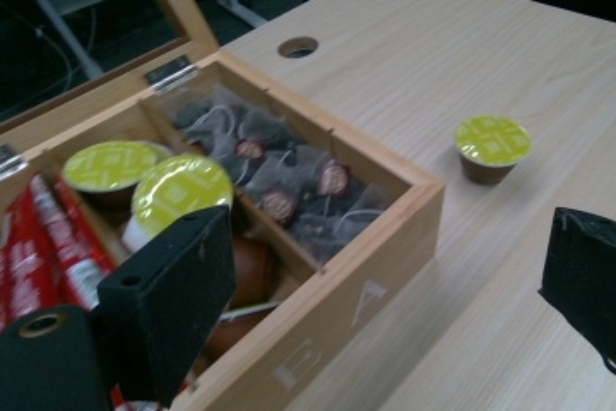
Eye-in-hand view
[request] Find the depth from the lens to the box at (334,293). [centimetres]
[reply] 17.3
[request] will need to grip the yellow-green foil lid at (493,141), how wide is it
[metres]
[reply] 0.052
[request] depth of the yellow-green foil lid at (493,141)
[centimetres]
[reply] 27.1
